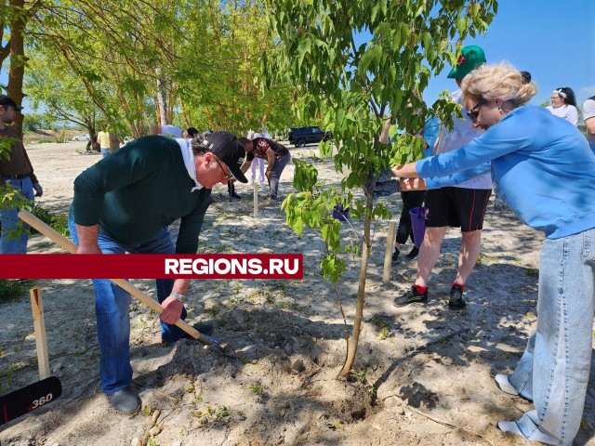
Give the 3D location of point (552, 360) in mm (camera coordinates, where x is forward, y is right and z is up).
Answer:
(1926, 1315, -707)

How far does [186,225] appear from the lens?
2.64 meters

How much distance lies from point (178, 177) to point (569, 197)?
2.07 metres

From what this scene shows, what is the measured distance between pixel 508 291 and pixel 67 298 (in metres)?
4.58

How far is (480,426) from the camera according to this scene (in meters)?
2.17

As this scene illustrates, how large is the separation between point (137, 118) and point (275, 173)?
4013 mm

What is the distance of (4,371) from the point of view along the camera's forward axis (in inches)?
106

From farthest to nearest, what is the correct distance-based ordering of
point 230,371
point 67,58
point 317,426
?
point 67,58 → point 230,371 → point 317,426

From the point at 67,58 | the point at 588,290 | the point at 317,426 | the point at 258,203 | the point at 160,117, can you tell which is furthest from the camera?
the point at 160,117

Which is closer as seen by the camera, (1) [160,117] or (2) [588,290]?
(2) [588,290]

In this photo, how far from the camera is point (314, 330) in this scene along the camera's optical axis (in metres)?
3.14

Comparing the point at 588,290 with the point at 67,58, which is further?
the point at 67,58

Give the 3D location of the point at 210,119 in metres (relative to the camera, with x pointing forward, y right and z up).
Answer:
(9.22, -2.14, 2.56)

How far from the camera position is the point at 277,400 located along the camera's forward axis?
7.96 feet

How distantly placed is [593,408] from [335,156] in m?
2.22

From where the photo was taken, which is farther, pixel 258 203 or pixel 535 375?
pixel 258 203

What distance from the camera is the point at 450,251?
5203mm

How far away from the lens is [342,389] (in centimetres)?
246

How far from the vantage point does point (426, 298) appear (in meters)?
3.66

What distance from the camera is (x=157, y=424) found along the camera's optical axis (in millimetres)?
2238

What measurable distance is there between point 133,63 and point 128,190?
332cm

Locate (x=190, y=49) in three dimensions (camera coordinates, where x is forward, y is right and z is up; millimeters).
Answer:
(5289, -1520, 2454)

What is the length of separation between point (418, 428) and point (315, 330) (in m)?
1.15
